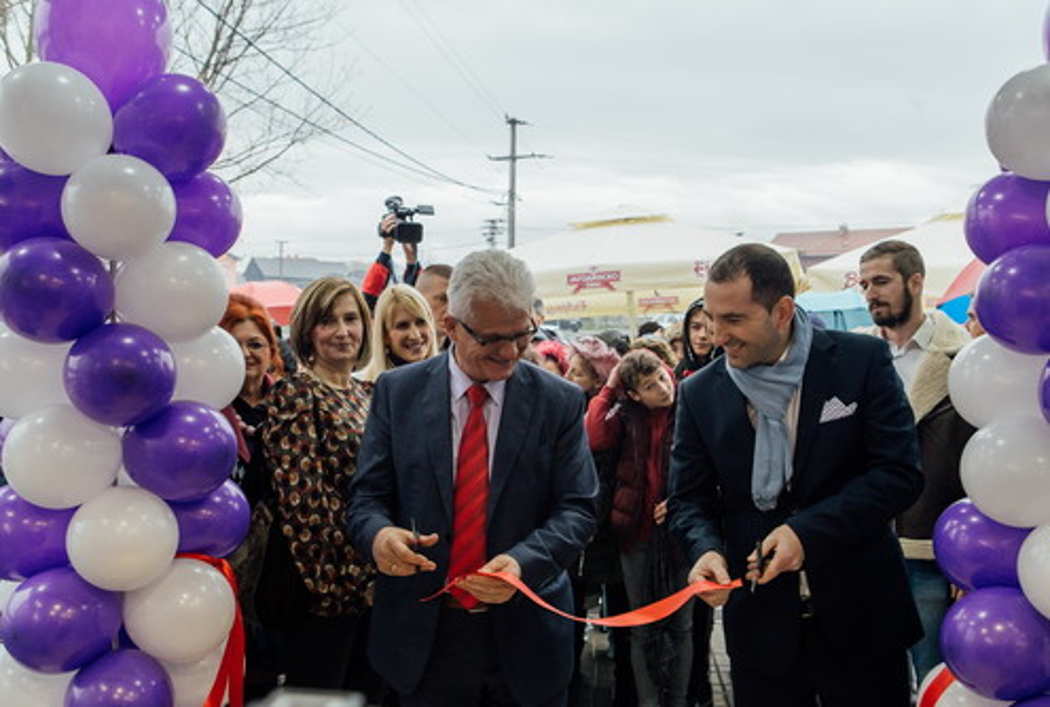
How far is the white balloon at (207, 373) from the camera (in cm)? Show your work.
Endpoints: (216, 326), (216, 410)
True size ~ 23.6 cm
Size in the image = 410 - 326 = 84 px
Focal length ~ 840 px
Distance from the camera = focal length * true size / size in the image = 840 * 23.6 / 84 = 236.0 cm
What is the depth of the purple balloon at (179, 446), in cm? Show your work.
Endpoints: (121, 451), (237, 451)
True size ~ 30.2 cm
Size in the image = 237 - 121 = 116 px
Distance from the camera = focal length * true size / size in the image = 840 * 30.2 / 116 = 218.7 cm
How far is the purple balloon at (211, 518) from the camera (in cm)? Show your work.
Endpoints: (171, 508), (250, 508)
True size ~ 21.9 cm
Size in the image = 250 - 171 = 79 px
Distance from the camera = focal length * true size / size in the image = 840 * 21.9 / 79 = 232.9 cm
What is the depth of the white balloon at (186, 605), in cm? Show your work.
Endpoints: (124, 610), (235, 610)
True size ~ 29.5 cm
Size in the image = 235 - 124 = 111 px
Distance from the camera = focal length * true size / size in the image = 840 * 29.5 / 111 = 223.2 cm
